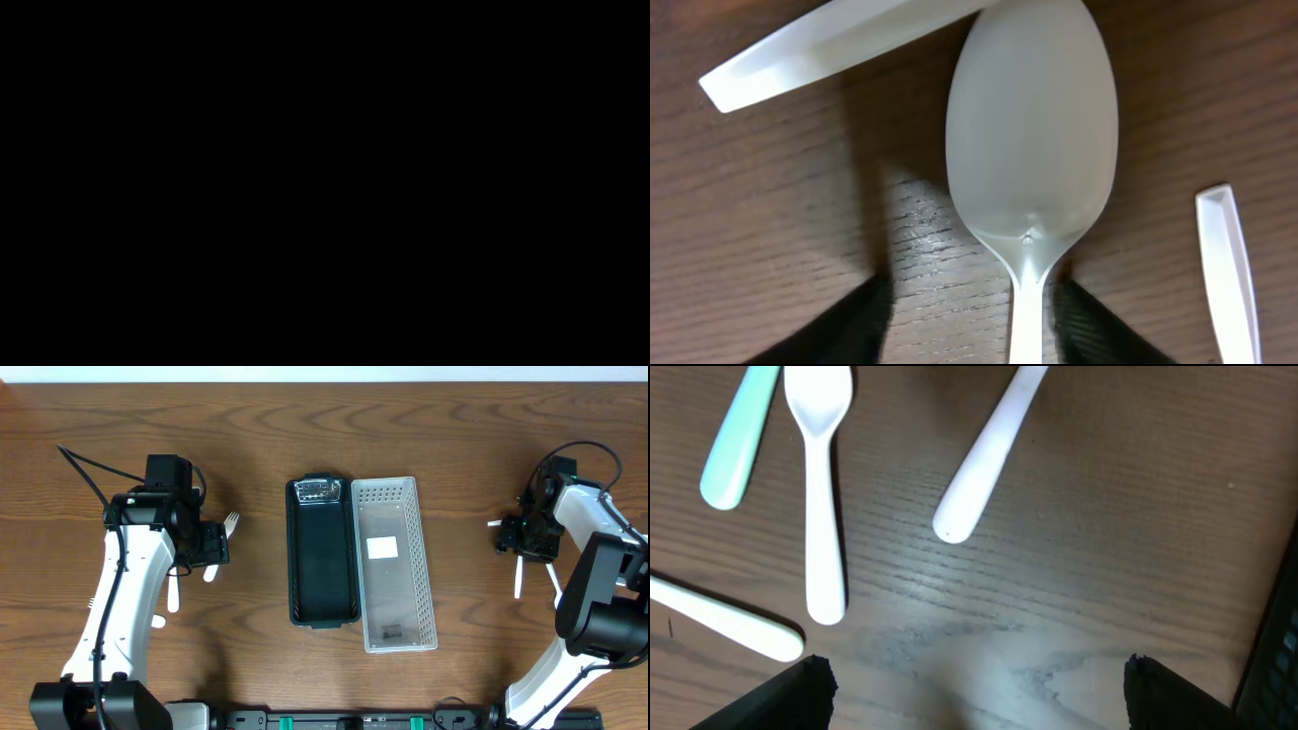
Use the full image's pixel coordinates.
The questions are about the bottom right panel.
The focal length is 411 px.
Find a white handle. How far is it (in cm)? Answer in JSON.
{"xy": [681, 603], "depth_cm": 23.5}
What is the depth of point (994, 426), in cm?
20.3
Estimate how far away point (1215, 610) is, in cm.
23.1
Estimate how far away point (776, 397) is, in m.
0.205
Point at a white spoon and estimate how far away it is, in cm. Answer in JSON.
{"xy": [818, 457], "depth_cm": 20.5}
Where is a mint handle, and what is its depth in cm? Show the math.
Pixel: (743, 426)
Edges: (733, 398), (768, 410)
Apparent span = √((768 - 733)² + (410 - 398)²) = 37 px
Physical span ≈ 1.7 cm
Distance from the camera = focal length · physical span / apparent span = 411 · 1.7 / 37 = 18.9 cm
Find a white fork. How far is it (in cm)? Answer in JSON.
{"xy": [1002, 433], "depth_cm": 20.3}
